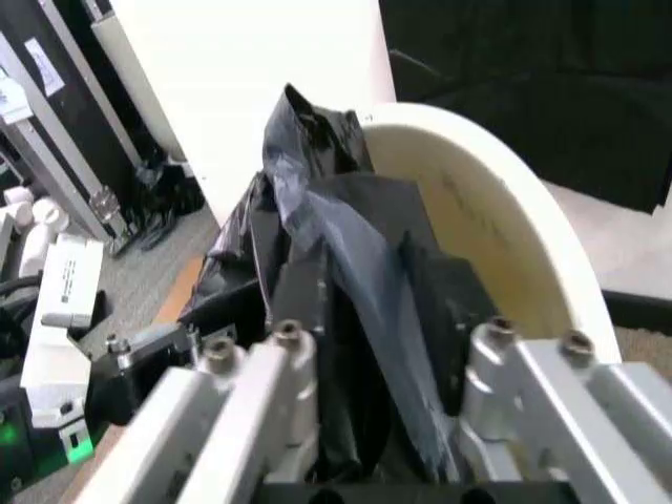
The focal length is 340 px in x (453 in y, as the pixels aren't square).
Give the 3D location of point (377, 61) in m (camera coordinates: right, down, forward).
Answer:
(0.066, -0.214, 0.504)

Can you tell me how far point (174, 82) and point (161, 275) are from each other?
499mm

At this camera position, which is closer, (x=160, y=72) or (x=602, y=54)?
(x=602, y=54)

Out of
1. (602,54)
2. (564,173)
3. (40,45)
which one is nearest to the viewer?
(602,54)

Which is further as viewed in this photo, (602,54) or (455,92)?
(455,92)

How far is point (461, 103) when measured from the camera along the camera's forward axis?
439 millimetres

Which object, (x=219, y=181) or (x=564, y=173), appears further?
(x=219, y=181)

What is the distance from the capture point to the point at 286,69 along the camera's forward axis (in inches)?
23.19

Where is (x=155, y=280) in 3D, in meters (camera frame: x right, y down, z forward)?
(-0.552, 0.064, 1.057)

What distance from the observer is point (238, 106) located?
69.4 centimetres

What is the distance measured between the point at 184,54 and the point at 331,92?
1.104ft

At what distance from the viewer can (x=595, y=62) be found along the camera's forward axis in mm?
349

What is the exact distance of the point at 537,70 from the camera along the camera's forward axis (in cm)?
38.1

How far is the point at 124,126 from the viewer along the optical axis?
1.19 meters

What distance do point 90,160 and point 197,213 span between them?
1.141 ft

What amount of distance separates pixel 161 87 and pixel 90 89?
0.47m

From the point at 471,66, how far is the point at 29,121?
3.814ft

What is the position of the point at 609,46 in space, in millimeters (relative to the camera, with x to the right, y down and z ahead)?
(276, -154, 336)

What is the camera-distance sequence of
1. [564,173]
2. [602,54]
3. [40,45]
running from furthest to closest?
[40,45]
[564,173]
[602,54]

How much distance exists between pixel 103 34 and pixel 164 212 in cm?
43.6

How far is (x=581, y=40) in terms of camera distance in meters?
0.35

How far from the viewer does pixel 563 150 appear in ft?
1.36

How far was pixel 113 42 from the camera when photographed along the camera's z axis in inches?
40.06
